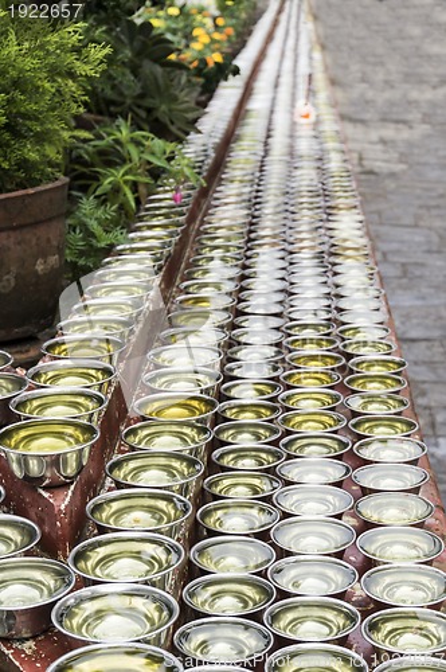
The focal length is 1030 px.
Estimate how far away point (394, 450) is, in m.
2.54
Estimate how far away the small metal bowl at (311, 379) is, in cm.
292.8
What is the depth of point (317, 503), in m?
2.27
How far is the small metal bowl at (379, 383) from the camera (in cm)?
292.4
